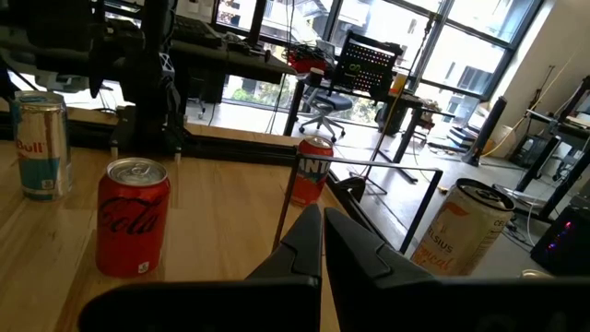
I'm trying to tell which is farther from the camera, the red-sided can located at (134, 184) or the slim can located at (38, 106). slim can
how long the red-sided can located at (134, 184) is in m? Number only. 0.128
